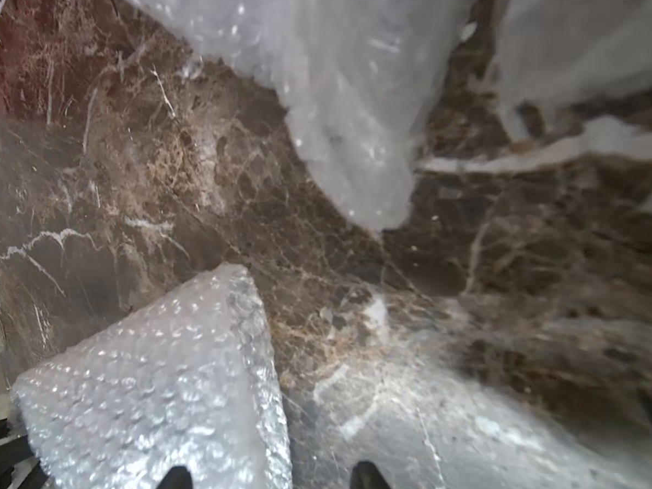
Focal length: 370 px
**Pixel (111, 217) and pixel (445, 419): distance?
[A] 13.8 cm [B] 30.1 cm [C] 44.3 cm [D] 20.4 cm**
D

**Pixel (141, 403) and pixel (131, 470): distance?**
2.4 cm

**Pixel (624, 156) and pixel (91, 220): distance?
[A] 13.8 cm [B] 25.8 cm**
B

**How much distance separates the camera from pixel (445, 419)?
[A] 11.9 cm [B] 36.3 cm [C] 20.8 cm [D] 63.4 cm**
A

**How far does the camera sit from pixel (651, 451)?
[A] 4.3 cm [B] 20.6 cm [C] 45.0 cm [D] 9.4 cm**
D

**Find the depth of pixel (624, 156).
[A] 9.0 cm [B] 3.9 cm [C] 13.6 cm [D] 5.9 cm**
A

